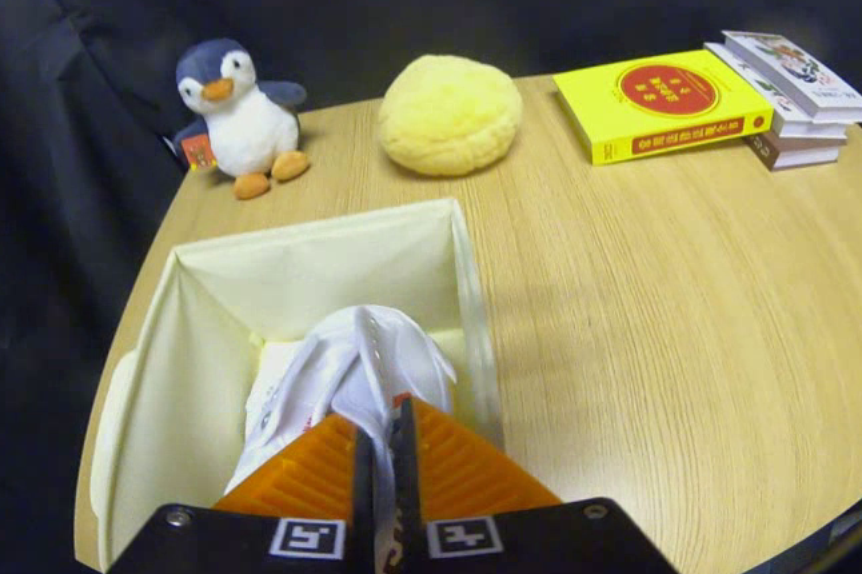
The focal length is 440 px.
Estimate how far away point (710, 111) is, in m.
0.39
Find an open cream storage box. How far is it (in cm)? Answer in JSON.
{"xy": [210, 290], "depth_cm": 28.7}
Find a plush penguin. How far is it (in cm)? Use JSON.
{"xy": [240, 116], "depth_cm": 49.4}
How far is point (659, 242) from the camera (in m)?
0.37
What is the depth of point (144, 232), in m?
0.93
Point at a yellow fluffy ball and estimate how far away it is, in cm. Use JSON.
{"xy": [447, 114], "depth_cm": 42.1}
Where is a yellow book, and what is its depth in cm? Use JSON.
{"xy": [661, 106], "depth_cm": 42.4}
